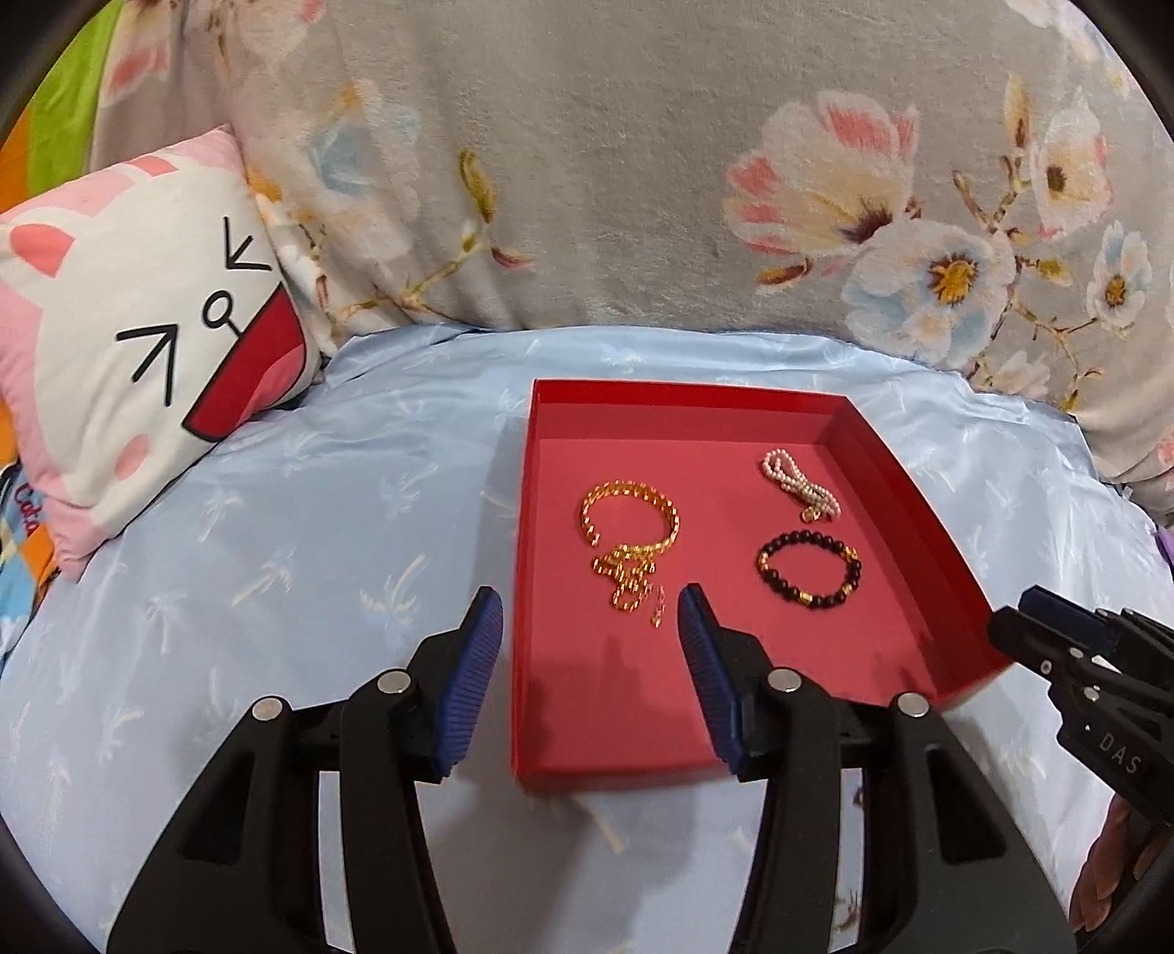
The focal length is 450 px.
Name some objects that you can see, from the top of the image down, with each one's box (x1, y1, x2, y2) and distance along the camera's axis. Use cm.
red box: [511, 380, 1009, 793]; 18.5 cm
white pearl bracelet: [762, 448, 841, 522]; 30.4 cm
gold bracelet: [580, 481, 679, 627]; 24.1 cm
black bead bracelet: [756, 530, 862, 608]; 23.5 cm

